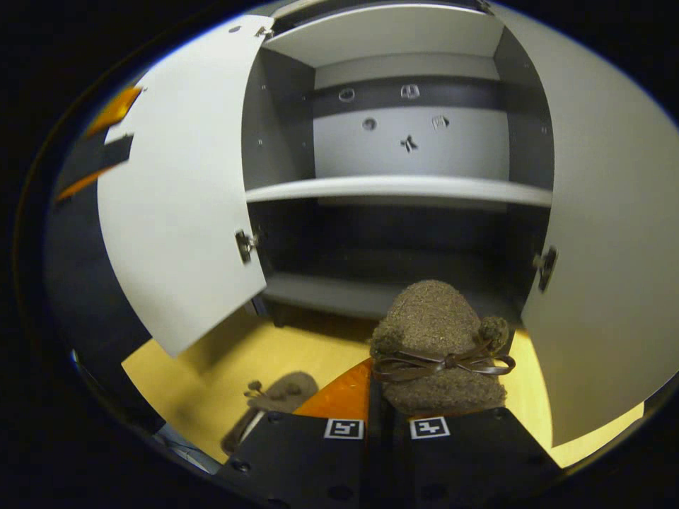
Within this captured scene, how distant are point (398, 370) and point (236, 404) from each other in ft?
1.190

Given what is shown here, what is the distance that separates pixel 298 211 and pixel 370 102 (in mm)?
359

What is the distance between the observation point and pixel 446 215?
1.578 feet

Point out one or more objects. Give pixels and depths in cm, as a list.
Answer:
- fuzzy brown shoe [438,339]: 10.2 cm

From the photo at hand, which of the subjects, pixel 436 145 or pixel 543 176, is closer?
pixel 543 176

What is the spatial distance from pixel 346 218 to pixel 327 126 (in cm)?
29.6

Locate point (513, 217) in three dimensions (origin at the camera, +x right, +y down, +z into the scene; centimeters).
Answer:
(32.7, -8.6, 33.4)

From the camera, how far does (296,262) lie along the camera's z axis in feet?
1.695

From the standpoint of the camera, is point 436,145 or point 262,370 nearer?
point 262,370

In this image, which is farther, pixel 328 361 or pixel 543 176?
pixel 328 361

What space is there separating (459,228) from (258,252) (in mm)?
445

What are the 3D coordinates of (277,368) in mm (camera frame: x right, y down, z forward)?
(-126, 236, 361)

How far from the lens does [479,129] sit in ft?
1.185

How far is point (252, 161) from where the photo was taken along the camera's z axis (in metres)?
0.374

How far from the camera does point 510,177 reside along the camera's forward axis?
0.365 meters

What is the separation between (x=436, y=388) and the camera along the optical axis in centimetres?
7.4

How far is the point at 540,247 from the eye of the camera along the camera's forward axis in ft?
0.653

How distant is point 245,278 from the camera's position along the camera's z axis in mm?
379
